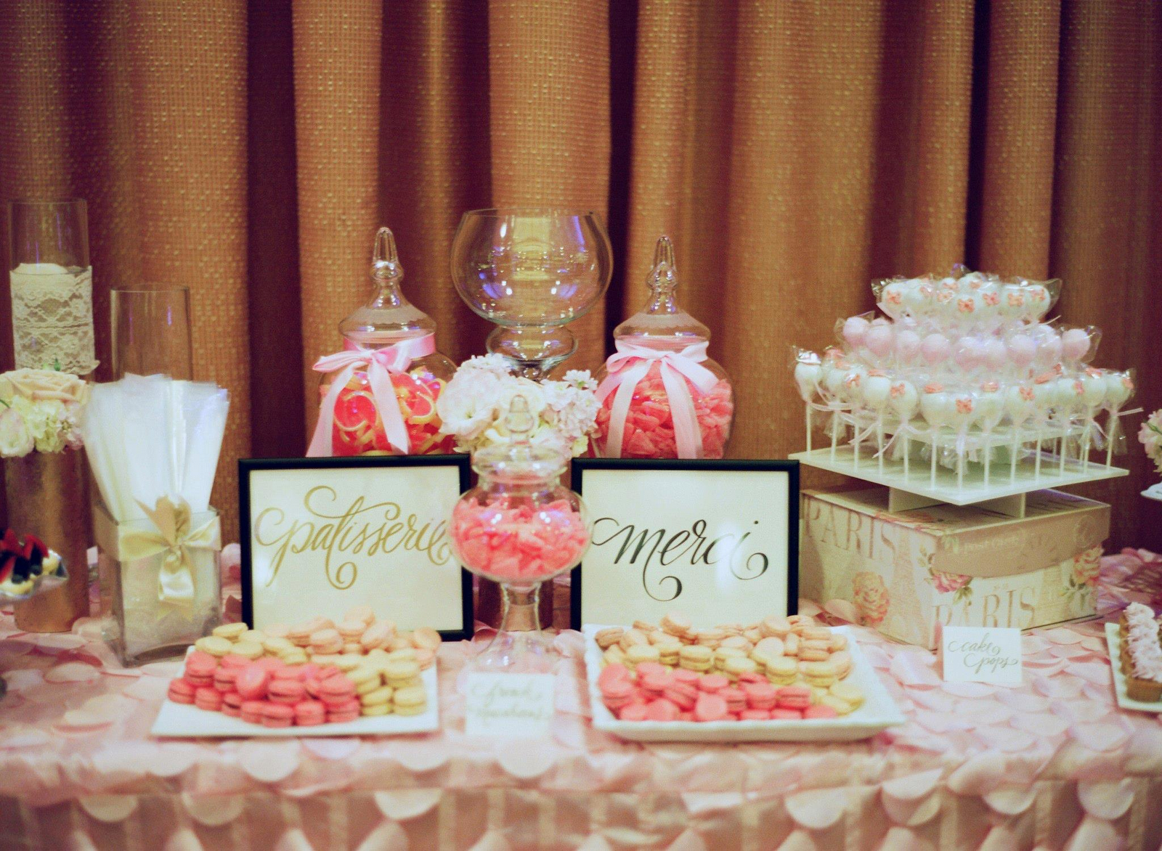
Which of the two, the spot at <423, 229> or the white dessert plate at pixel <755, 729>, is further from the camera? spot at <423, 229>
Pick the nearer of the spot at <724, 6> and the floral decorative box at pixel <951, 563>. floral decorative box at pixel <951, 563>
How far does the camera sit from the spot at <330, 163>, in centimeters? 234.0
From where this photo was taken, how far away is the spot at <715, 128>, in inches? 101.4
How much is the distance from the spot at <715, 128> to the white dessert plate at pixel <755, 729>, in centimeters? 110.7
